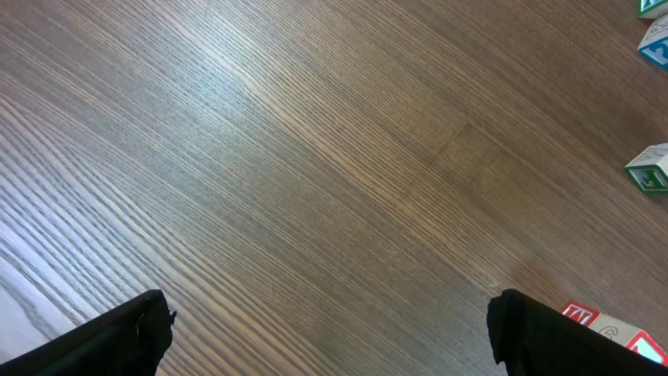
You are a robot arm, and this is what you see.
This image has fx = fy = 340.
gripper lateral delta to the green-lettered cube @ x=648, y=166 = 25.2 centimetres to the right
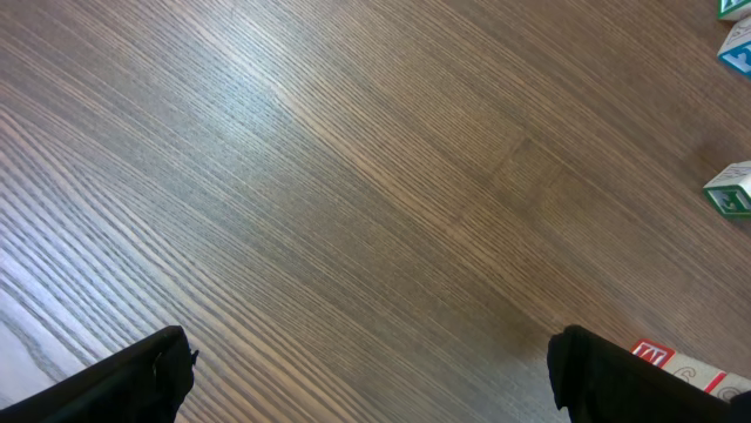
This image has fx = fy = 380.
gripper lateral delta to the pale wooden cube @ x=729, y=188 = 25.3 centimetres to the right
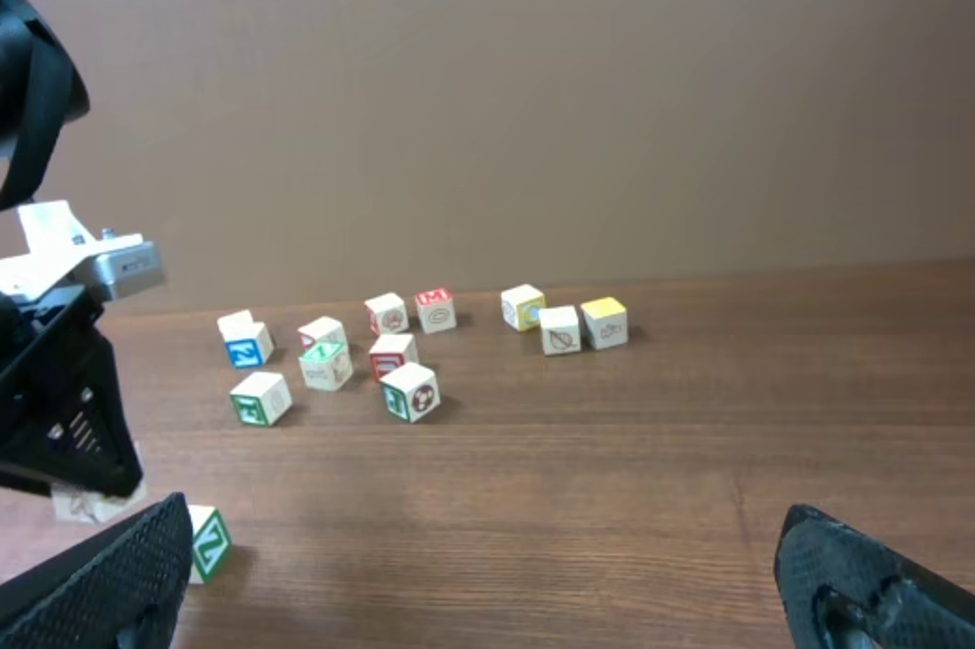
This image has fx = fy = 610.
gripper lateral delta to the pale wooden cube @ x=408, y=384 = 5.7 centimetres to the left
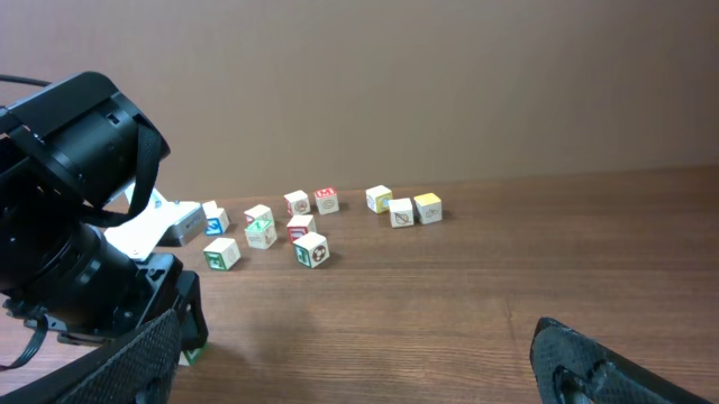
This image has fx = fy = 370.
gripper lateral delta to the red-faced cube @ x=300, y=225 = 7.7 centimetres to the left
